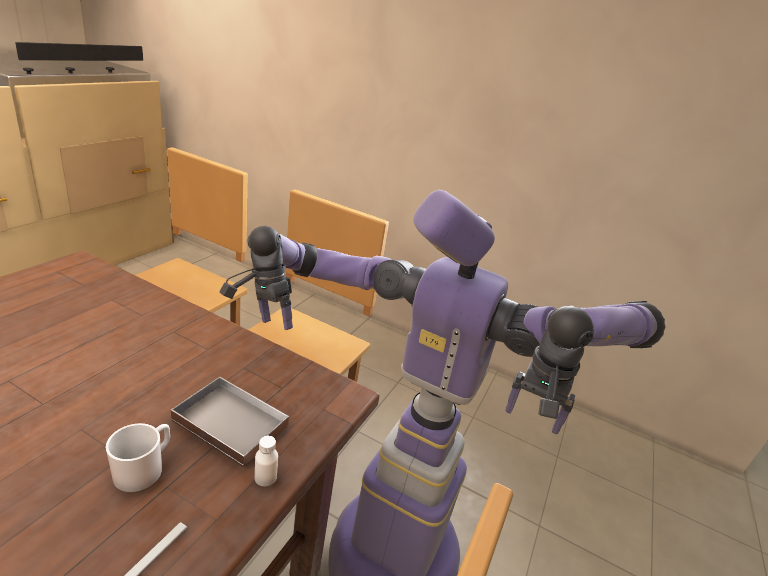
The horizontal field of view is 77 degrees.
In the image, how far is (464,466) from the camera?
147.3 cm

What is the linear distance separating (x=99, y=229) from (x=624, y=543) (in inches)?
124.28

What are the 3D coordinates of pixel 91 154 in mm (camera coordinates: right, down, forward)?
(-1626, -742, 2701)

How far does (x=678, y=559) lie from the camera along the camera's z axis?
1.897 meters

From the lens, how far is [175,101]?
10.274 feet

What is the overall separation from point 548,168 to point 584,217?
0.281 meters

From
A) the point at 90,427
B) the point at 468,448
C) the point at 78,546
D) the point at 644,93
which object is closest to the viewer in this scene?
the point at 78,546

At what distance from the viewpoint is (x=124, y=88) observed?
2.741 metres

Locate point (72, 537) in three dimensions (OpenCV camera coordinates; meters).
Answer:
(-0.554, 0.444, 0.864)

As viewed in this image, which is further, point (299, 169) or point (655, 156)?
point (299, 169)

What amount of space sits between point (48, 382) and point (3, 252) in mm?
1793

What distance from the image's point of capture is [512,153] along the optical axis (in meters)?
2.286

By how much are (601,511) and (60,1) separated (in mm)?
4083

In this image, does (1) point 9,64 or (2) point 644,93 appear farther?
(1) point 9,64

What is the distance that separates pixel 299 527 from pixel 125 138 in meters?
2.462

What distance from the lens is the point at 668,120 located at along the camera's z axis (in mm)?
1958

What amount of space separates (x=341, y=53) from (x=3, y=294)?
1.851 metres

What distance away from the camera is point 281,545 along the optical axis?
1.701 metres

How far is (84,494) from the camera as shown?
93.7cm

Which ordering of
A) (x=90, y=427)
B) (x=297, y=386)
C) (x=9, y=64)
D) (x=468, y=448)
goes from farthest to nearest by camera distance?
(x=9, y=64), (x=468, y=448), (x=297, y=386), (x=90, y=427)

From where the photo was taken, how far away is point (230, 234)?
2.092 m

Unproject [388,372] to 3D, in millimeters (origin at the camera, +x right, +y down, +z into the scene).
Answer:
(24, 454, 2613)
